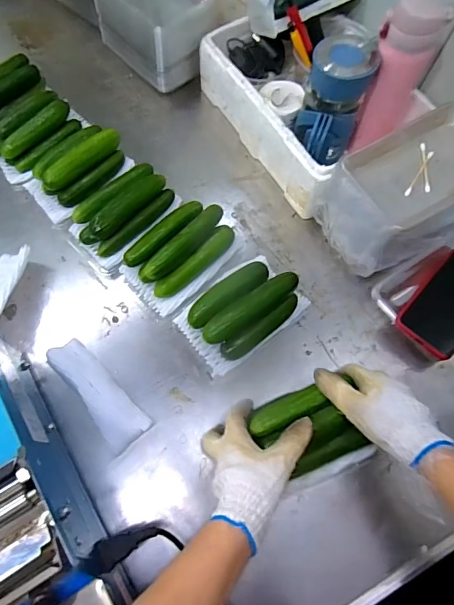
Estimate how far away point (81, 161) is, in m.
0.611
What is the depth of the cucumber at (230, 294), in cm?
57.2
